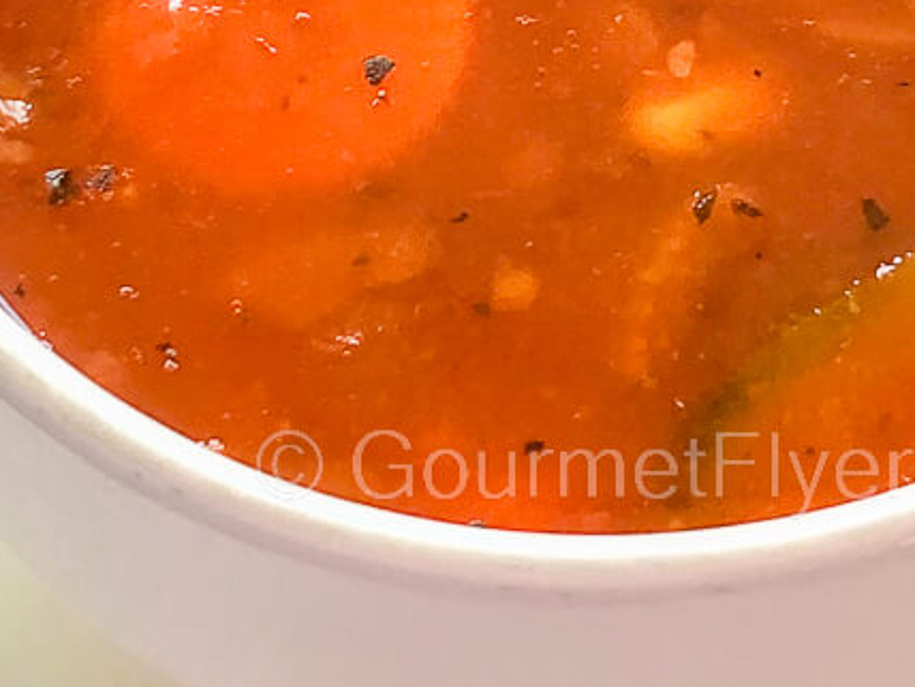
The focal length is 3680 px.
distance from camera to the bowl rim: 0.226 metres.
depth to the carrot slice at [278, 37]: 0.278 metres.
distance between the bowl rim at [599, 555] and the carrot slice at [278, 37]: 0.065 metres.
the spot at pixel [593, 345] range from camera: 0.261 metres.
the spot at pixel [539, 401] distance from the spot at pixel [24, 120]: 0.045 metres.
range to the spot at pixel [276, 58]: 0.276 metres.
